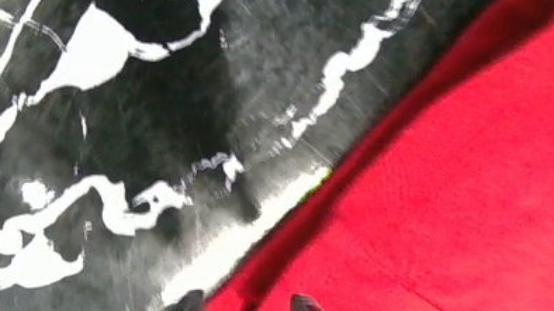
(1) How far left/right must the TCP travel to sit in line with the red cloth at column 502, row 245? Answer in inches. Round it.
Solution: 3 inches to the right.
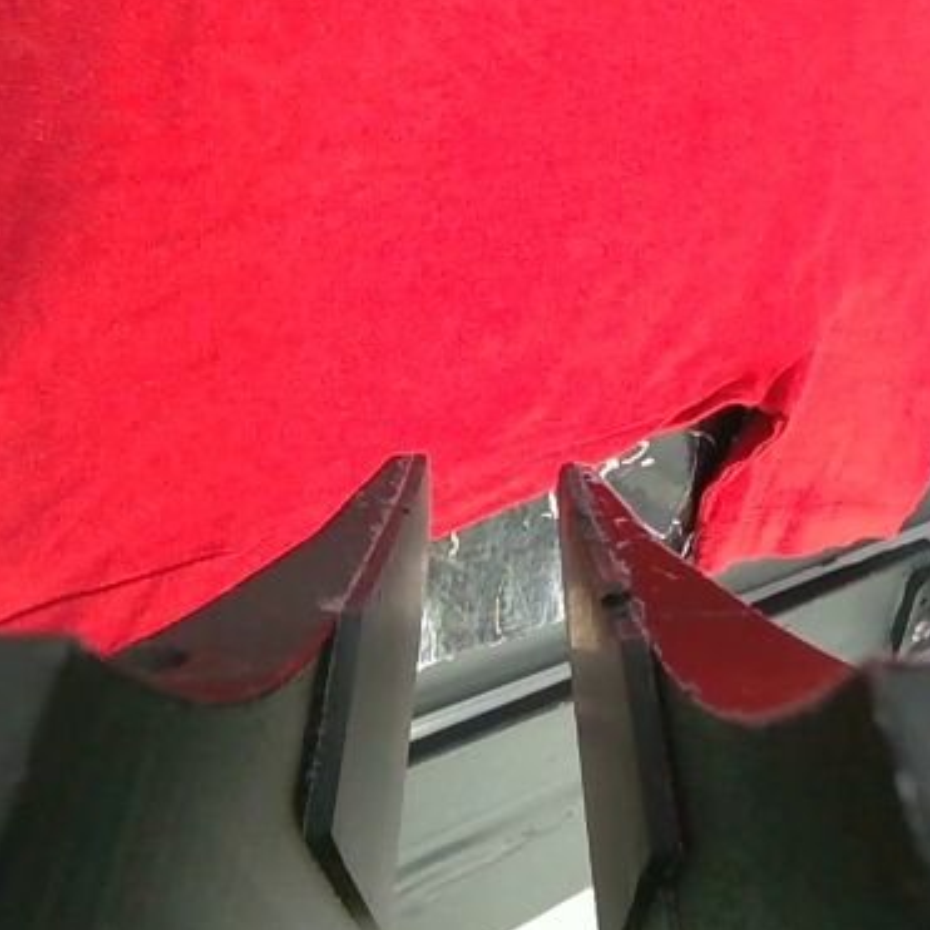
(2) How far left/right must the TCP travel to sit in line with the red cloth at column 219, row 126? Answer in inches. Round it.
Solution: 3 inches to the left.
